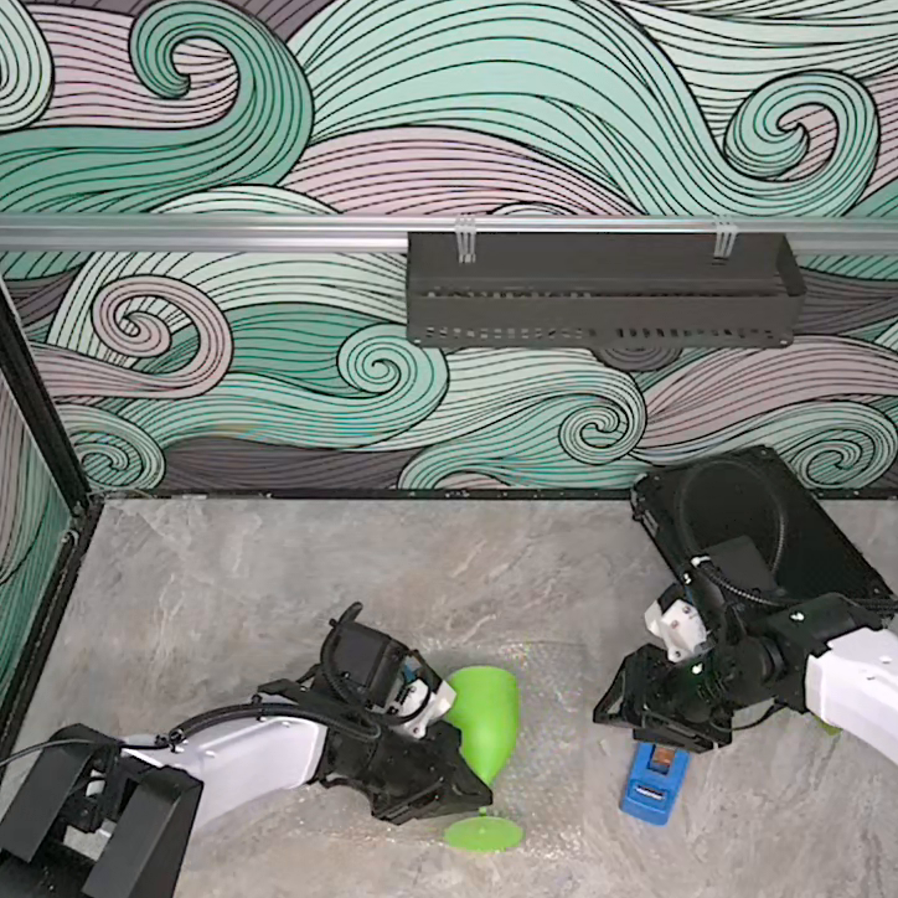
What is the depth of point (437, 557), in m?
1.17
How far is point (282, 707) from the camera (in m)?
0.67
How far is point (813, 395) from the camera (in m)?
1.17
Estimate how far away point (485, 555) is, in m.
1.18
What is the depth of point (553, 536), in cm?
119.8
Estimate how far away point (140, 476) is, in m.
1.27
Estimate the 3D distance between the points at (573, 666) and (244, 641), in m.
0.40
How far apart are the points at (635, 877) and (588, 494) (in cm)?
56.1
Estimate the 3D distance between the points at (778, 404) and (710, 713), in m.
0.58
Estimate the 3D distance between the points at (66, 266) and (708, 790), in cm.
92.1
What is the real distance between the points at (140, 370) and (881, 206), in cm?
88.2
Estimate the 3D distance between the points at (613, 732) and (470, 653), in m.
0.19
